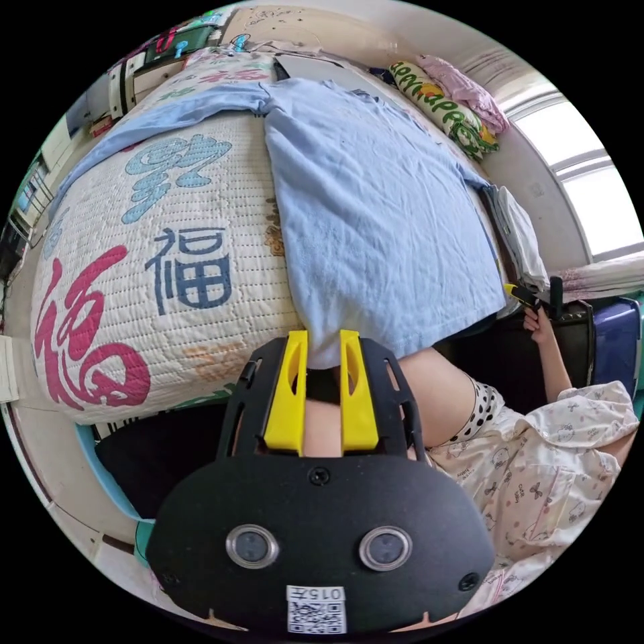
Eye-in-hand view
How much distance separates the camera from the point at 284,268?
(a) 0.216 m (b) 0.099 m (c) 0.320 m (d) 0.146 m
a
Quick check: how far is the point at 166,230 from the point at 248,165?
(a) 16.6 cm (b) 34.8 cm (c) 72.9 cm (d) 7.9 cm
a
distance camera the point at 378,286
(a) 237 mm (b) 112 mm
a
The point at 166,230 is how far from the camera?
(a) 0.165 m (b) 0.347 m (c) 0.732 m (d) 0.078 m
a
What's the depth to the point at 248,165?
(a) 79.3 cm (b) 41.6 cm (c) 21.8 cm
c
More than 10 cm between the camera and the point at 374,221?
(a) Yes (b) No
a
